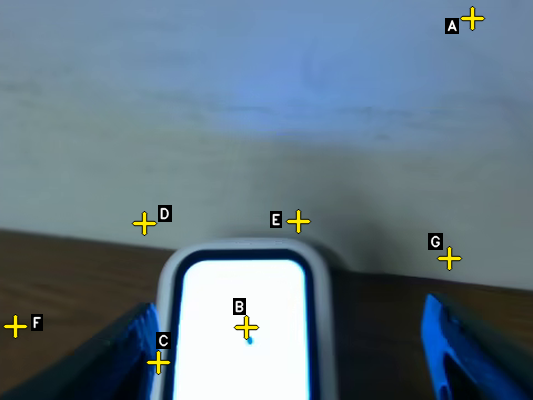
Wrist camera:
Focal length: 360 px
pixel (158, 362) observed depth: 16.8cm
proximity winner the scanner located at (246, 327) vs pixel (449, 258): The scanner located at (246, 327)
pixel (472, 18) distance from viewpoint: 14.0cm
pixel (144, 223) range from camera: 27.0cm
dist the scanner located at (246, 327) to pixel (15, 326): 19.5cm
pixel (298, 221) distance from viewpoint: 23.8cm
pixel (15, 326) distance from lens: 26.6cm
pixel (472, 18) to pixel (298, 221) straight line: 14.6cm
